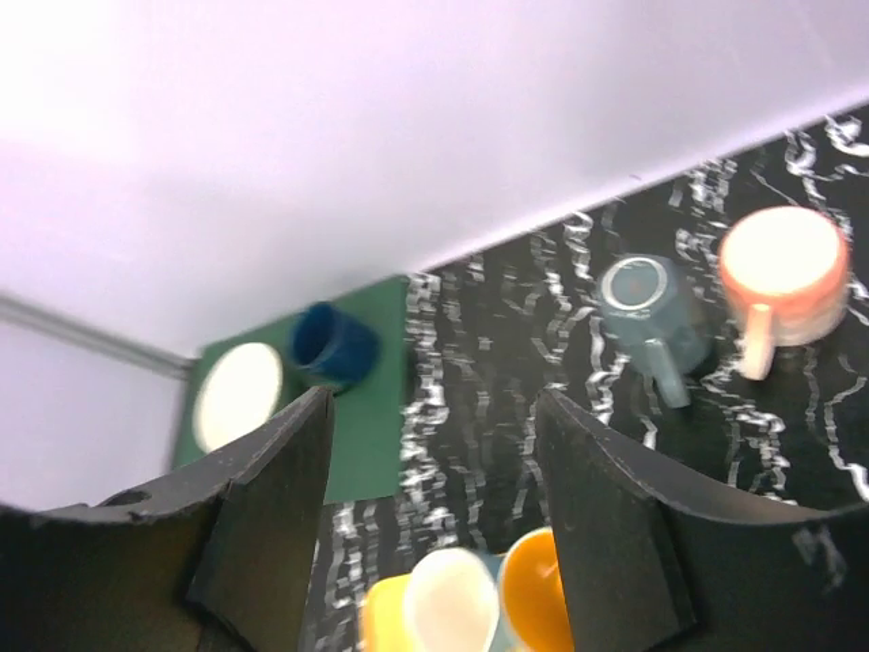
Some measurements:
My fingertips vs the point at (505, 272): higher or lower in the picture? Lower.
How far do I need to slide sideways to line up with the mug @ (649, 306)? Right 16.3 centimeters.
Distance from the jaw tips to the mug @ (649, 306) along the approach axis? About 19.5 centimeters.
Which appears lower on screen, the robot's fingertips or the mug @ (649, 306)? The robot's fingertips.
